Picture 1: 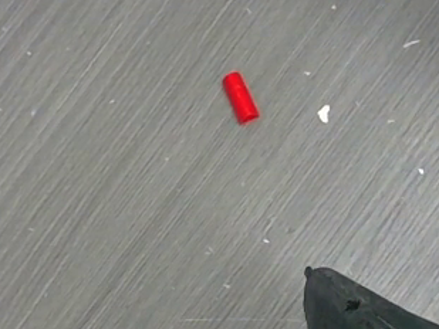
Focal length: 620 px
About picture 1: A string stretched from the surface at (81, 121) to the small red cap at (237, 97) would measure 10.1 cm.
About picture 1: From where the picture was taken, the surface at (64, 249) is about 37.1 cm away.
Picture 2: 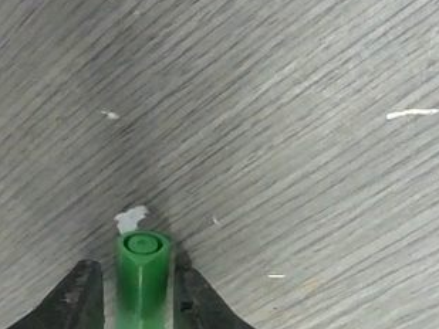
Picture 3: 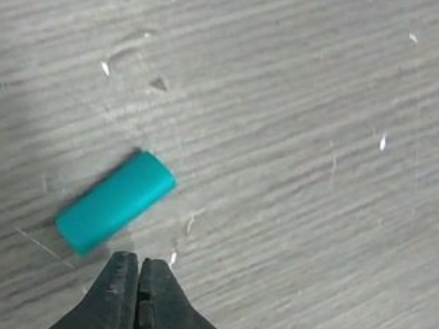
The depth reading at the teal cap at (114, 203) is 15.1 cm.
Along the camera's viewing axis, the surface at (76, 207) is 15.0 cm out.
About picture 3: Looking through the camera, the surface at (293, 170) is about 18.5 cm away.
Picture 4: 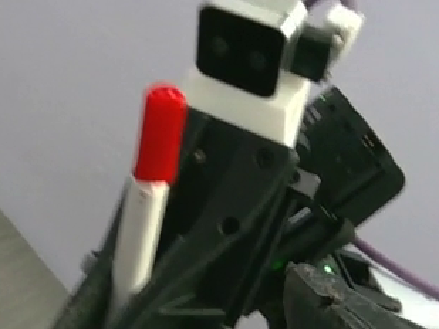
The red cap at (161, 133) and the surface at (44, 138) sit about 63.4 cm from each other.
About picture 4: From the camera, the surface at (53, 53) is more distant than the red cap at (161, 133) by 58.8 cm.
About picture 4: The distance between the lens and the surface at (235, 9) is 26.2 cm.
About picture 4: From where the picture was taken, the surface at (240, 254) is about 25.9 cm away.
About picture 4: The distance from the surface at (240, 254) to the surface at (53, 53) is 58.6 cm.
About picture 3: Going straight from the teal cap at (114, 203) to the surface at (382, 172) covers 9.4 cm.
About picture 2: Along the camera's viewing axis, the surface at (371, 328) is 15.8 cm out.
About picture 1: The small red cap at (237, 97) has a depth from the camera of 37.3 cm.
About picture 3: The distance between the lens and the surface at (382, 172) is 20.3 cm.
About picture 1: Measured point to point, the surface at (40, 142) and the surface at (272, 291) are 17.4 cm apart.
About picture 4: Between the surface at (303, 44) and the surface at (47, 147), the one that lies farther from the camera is the surface at (47, 147).
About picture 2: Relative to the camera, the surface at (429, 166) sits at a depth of 13.6 cm.
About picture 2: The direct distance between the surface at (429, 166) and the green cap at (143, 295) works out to 6.8 cm.
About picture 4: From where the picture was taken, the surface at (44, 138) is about 78.1 cm away.
